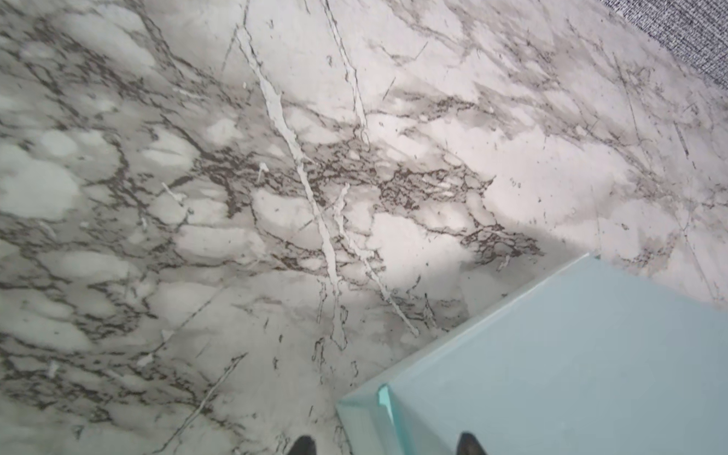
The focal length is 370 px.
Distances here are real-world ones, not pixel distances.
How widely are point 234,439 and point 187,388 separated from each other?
0.024 metres

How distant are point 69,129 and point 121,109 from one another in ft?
0.063

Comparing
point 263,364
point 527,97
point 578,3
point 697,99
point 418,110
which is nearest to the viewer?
point 263,364

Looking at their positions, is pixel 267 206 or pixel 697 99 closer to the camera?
pixel 267 206

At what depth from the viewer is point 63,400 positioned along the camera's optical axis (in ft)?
0.388

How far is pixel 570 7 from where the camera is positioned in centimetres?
38.3

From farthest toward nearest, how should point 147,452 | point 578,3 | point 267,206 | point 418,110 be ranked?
point 578,3, point 418,110, point 267,206, point 147,452

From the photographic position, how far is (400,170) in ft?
0.685

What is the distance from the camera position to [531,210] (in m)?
0.246

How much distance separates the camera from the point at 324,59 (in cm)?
21.2

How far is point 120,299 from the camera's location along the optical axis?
134 millimetres

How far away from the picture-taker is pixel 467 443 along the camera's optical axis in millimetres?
85

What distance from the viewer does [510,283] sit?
0.216 m

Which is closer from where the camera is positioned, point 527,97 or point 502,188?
point 502,188

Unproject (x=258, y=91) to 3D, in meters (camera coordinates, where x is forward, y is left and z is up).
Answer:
(0.187, 0.051, 0.062)

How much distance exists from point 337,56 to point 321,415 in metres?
0.178

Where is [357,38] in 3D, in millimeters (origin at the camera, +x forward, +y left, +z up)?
(230, 3, 107)

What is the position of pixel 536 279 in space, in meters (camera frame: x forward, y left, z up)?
(0.216, -0.106, -0.030)

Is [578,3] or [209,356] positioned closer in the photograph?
[209,356]

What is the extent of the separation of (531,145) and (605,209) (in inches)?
3.28

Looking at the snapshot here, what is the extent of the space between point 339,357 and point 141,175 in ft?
0.347

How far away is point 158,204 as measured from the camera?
15.0 centimetres

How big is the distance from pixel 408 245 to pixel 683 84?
20.04 inches
